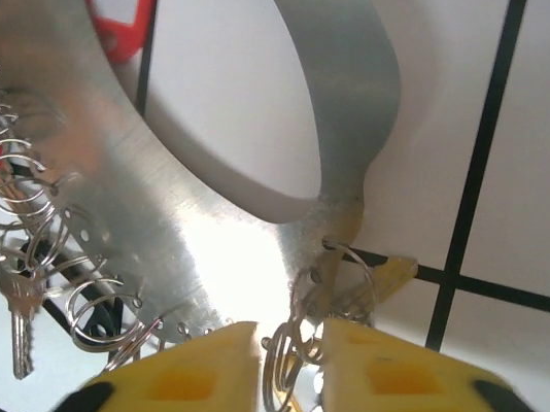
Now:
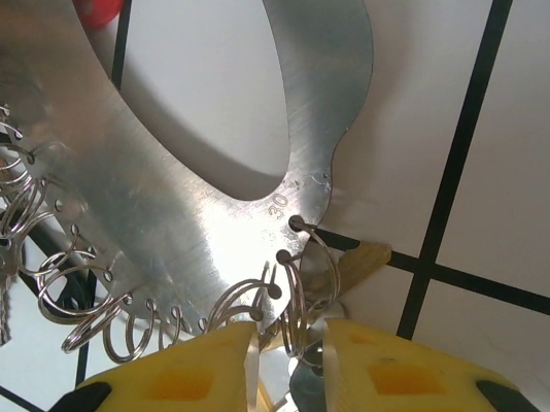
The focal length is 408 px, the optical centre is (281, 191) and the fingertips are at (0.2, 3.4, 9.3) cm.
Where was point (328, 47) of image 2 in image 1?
[354, 73]
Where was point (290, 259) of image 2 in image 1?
[325, 277]
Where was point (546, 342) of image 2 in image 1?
out of view
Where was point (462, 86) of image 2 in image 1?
[482, 92]
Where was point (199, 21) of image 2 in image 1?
[223, 53]
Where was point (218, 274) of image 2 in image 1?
[250, 294]
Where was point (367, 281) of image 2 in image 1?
[396, 294]
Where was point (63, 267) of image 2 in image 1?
[91, 297]
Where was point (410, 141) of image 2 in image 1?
[434, 159]
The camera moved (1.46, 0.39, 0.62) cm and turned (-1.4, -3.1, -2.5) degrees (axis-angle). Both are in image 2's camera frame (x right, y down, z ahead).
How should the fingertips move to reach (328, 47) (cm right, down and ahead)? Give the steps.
Same point in image 1: (354, 73)
Lens distortion: small
Without the rotation = (354, 73) rotated by (1.4, 3.1, 2.5) degrees = (383, 65)
Parallax in x = 383 - 328 = 55 px
Pixels from centre = 383 - 281 = 102 px
Depth = (focal length · move right - pixels from centre · move ahead) / parallax = (408 · 1.46 - 102 · 0.62) / 55 = (595.68 - 63.24) / 55 = 532.44 / 55 = 9.7 cm
Right of the camera = (x - centre x) · depth / focal length = (328 - 281) · 9.7 / 408 = 1.1 cm
Down from the camera = (y - centre y) · depth / focal length = (47 - 191) · 9.7 / 408 = -3.4 cm
From the fingertips = (right, down, depth) - fingertips = (1.1, -3.4, 9.7) - (0.2, 3.4, 9.3) = (0.9, -6.8, 0.4) cm
Between the fingers? no
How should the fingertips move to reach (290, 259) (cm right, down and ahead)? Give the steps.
Same point in image 1: (325, 277)
Lens distortion: small
Without the rotation = (325, 277) rotated by (1.4, 3.1, 2.5) degrees = (344, 270)
Parallax in x = 344 - 290 = 54 px
Pixels from centre = 344 - 281 = 63 px
Depth = (focal length · move right - pixels from centre · move ahead) / parallax = (408 · 1.46 - 63 · 0.62) / 54 = (595.68 - 39.06) / 54 = 556.62 / 54 = 10.3 cm
Right of the camera = (x - centre x) · depth / focal length = (290 - 281) · 10.3 / 408 = 0.2 cm
Down from the camera = (y - centre y) · depth / focal length = (259 - 191) · 10.3 / 408 = 1.7 cm
From the fingertips = (right, down, depth) - fingertips = (0.2, 1.7, 10.3) - (0.2, 3.4, 9.3) = (0.0, -1.7, 1.0) cm
Between the fingers? no
